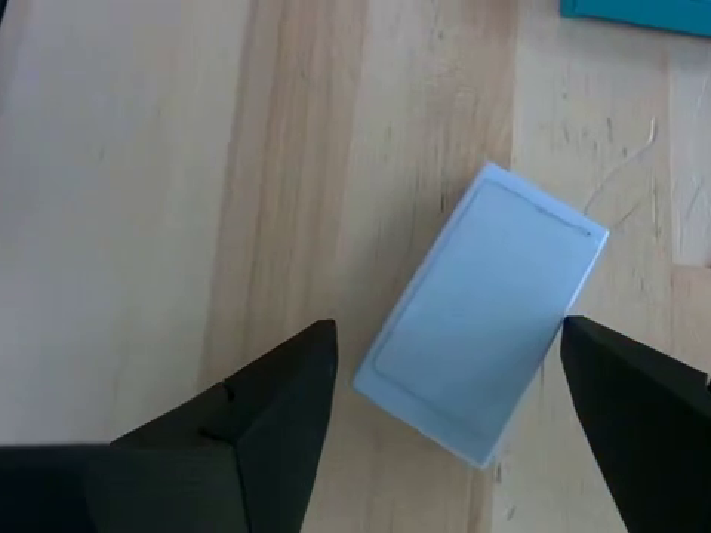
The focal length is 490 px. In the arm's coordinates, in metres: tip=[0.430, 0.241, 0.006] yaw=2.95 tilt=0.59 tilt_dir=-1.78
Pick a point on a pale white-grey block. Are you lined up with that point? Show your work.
Pale white-grey block: pixel (485, 313)
Where the gripper would land: (463, 346)
Error right in the image ≈ 0.005 m
Error up in the image ≈ 0.007 m
Image right, in the arm's axes = (cos(yaw), sin(yaw)) = (cos(2.95), sin(2.95)) = (-0.982, 0.190)
Image up, in the arm's axes = (-sin(yaw), cos(yaw)) = (-0.190, -0.982)
Move = error right × image right + error up × image up = 0.005 × (-0.982, 0.190) + 0.007 × (-0.190, -0.982) = (-0.006, -0.006) m
New position = tip + move = (0.430, 0.241) + (-0.006, -0.006) = (0.424, 0.235) m
Length of the move = √((-0.006)² + (-0.006)²) = 0.008 m
Lined up (within 0.02 m)? 0.008 < 0.02, so yes
